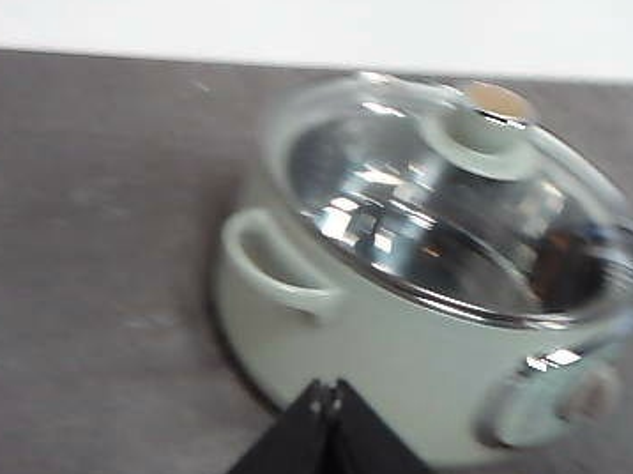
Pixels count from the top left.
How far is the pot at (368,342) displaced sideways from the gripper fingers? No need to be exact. 2 centimetres to the right.
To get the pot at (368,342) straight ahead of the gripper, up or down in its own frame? Down.
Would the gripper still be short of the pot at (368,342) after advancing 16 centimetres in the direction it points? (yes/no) Yes.
